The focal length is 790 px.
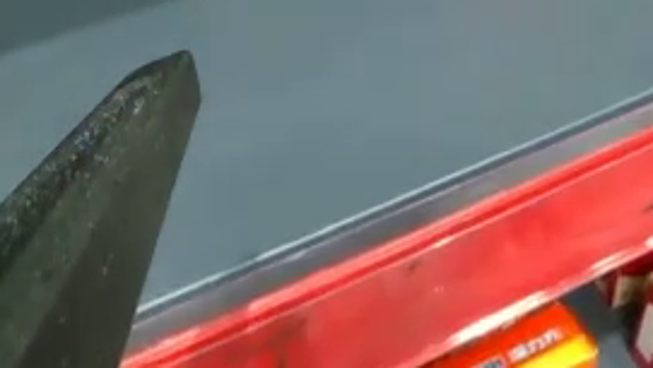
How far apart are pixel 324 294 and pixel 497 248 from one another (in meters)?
0.054

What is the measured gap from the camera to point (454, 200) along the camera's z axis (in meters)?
0.230

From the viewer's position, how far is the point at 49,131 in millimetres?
268

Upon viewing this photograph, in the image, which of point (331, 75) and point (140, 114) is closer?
point (140, 114)

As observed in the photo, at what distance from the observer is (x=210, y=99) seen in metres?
0.268

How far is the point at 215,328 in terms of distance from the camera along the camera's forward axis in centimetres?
22.0

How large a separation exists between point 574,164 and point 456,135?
37mm

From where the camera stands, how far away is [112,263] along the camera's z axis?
0.330 ft

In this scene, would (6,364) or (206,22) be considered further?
(206,22)

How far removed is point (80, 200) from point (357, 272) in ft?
0.445

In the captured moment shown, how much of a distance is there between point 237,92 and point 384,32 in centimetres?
5.6

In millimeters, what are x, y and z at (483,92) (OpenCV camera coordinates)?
(51, -30, 255)

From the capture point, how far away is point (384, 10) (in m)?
0.286

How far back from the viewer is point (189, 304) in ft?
0.722

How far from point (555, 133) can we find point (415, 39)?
0.064m

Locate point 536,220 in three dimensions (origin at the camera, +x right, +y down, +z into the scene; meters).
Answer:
(0.063, 0.011, 0.236)

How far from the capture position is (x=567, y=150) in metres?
0.237

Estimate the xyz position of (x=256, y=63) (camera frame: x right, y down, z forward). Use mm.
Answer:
(-24, -41, 276)

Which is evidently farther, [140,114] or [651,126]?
[651,126]

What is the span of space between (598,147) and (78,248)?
0.185 meters

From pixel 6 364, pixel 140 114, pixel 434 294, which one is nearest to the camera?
pixel 6 364

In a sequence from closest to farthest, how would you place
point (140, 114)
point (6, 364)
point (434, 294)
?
point (6, 364) < point (140, 114) < point (434, 294)

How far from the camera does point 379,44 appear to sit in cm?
27.5
